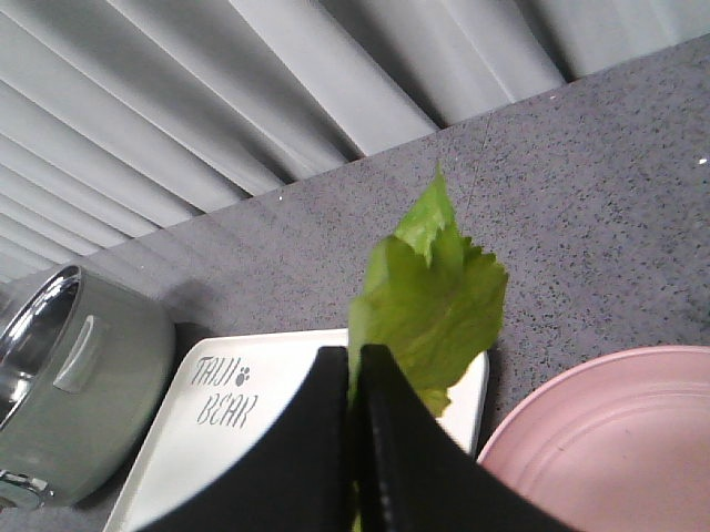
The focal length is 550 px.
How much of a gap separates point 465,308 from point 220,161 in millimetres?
609

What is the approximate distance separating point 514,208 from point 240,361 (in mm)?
299

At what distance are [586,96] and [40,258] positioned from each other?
4.272 feet

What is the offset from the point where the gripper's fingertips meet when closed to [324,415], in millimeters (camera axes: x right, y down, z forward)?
(-5, -4, -34)

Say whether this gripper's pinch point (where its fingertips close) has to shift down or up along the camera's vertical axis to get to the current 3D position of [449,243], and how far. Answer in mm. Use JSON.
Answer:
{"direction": "up", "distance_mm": 31}

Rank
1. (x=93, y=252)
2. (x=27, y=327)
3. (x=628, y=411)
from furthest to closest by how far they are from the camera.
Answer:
(x=93, y=252) → (x=27, y=327) → (x=628, y=411)

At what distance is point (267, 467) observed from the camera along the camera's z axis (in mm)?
71

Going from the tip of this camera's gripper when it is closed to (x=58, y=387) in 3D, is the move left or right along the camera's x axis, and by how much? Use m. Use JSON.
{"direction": "left", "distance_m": 0.273}

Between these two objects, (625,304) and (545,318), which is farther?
(545,318)

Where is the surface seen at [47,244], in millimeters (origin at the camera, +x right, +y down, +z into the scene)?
(-682, -8, 1226)

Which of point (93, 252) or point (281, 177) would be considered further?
point (93, 252)

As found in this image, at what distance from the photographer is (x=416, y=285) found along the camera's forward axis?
4.54 inches

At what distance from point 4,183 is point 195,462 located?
73.7 centimetres

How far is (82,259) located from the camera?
118.8 centimetres

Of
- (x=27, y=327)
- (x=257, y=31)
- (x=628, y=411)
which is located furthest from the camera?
(x=27, y=327)

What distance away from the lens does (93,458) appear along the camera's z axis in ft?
1.778

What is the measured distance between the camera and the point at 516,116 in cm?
48.1

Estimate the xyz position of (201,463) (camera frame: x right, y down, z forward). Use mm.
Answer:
(-137, 192, 492)

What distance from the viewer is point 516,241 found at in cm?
39.7

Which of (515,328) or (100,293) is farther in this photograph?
(100,293)

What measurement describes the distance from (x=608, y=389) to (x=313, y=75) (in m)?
0.381

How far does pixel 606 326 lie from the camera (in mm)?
313

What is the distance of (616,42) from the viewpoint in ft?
1.394

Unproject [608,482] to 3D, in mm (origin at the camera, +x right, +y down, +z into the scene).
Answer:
(121, 112, 264)

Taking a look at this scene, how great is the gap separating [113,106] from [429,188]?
2.184 feet

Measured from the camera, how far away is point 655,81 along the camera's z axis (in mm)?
398

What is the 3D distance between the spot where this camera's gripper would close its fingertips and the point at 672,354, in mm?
204
